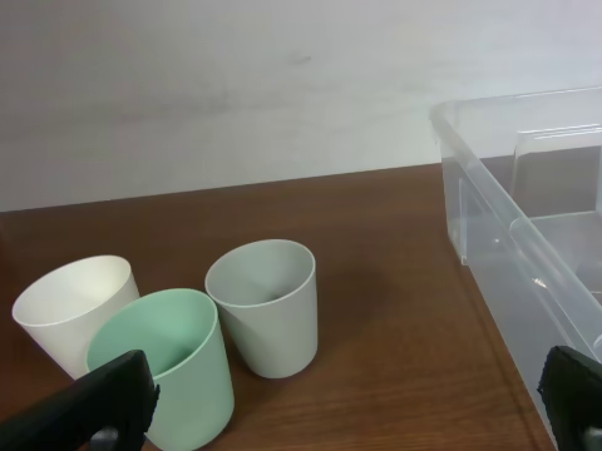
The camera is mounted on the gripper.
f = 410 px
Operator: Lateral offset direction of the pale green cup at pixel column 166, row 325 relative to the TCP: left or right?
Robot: left
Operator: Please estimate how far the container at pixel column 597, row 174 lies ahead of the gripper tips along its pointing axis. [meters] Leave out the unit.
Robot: 0.346
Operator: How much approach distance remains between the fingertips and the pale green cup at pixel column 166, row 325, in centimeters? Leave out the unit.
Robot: 15.1
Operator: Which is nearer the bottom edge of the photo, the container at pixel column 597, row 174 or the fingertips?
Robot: the fingertips
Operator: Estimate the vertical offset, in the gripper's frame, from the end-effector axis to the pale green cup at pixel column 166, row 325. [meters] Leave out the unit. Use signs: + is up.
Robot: -0.113
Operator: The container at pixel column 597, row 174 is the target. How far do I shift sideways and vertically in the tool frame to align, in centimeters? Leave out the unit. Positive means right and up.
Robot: 26.3, -7.0
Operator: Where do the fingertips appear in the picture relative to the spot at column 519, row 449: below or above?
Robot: above
